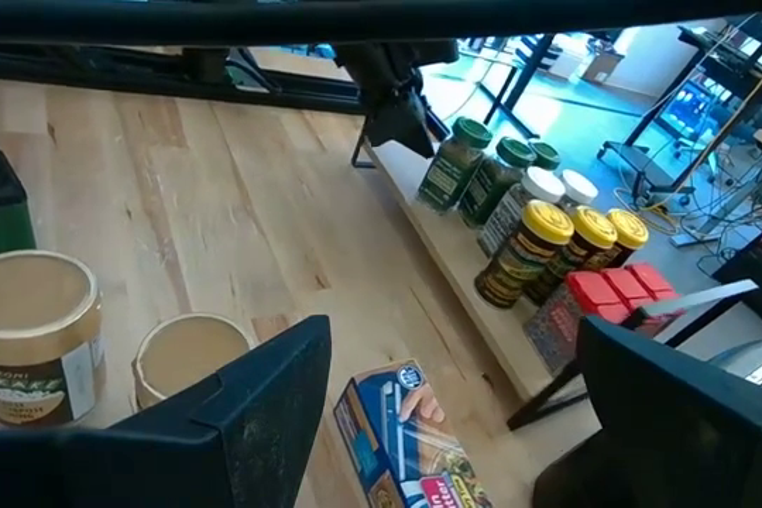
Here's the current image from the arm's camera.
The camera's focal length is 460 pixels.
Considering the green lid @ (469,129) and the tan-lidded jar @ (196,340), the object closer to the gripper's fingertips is the tan-lidded jar.
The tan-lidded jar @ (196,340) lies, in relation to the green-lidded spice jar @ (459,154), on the left side of it in the image.
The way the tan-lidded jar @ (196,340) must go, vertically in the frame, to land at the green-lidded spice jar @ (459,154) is up.
